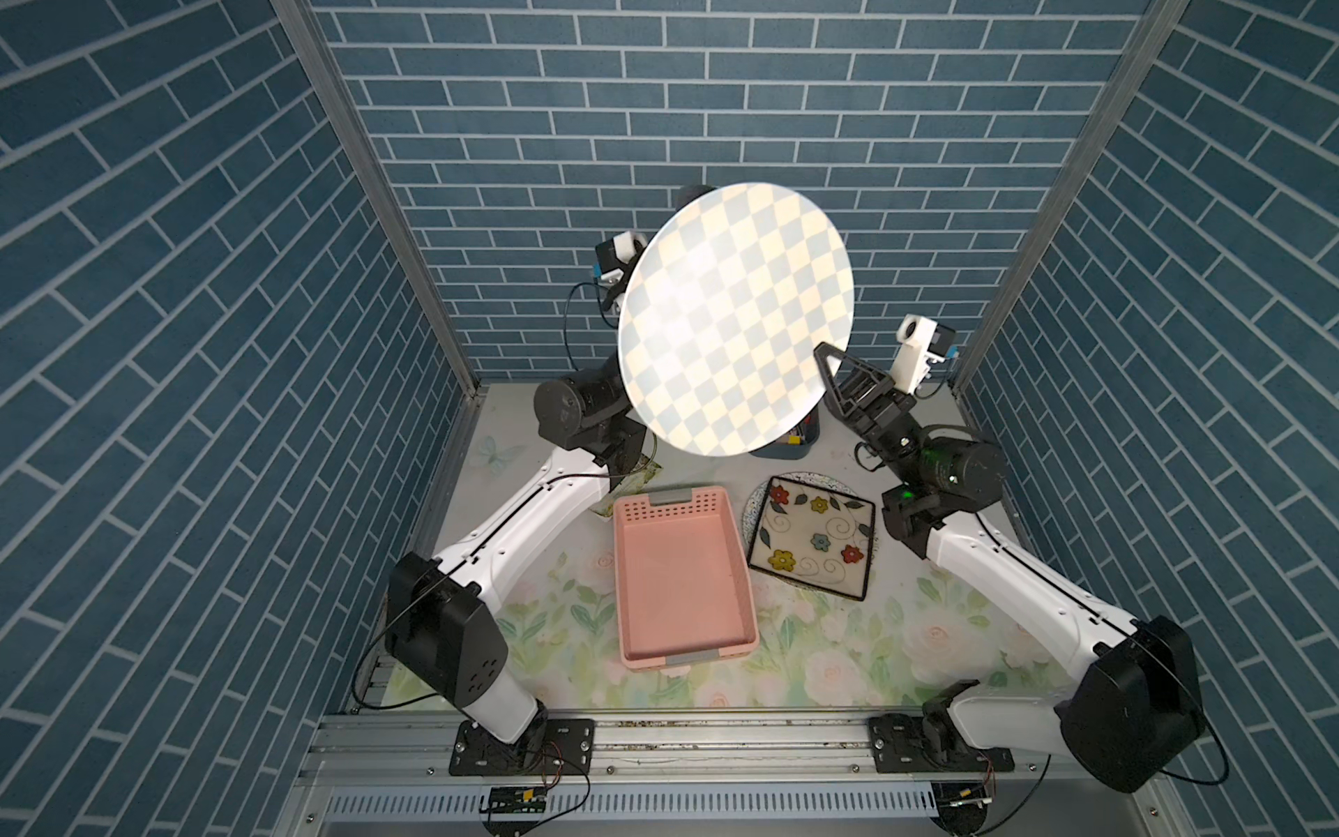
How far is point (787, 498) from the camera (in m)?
1.01
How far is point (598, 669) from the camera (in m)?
0.82
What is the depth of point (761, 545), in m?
0.95
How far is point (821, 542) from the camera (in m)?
0.95
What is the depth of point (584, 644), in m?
0.85
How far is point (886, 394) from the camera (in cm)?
53.5
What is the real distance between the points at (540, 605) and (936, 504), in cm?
66.9
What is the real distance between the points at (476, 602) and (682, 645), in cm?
50.9
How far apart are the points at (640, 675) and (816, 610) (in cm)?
31.4
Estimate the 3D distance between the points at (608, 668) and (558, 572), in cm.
19.3
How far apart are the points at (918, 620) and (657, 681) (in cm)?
45.7
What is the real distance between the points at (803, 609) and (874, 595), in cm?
13.1
